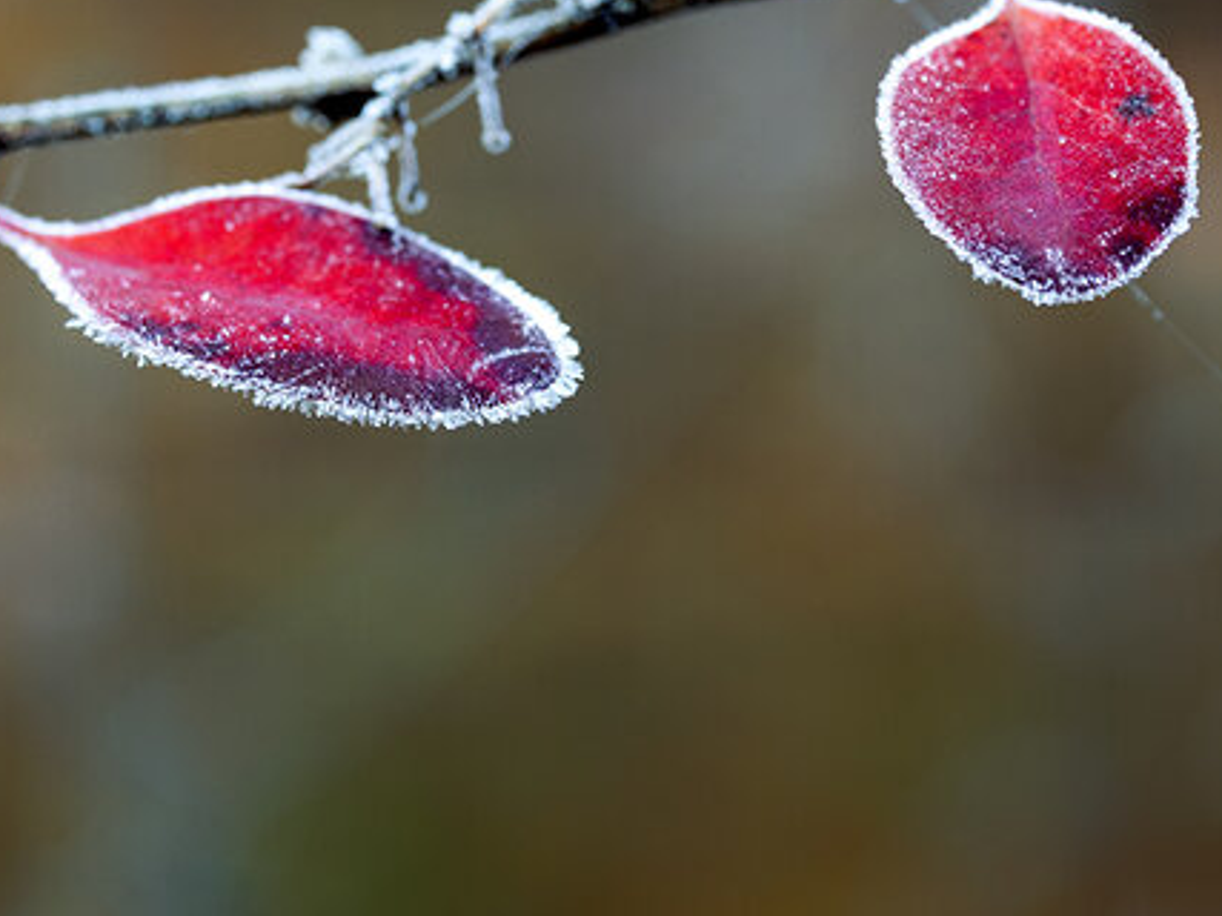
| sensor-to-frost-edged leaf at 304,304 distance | 11.6 centimeters |
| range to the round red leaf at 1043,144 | 11.8 centimeters |
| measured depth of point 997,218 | 11.7 centimeters |
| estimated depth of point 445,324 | 11.6 centimeters |
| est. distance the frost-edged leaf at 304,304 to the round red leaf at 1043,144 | 3.1 centimeters |
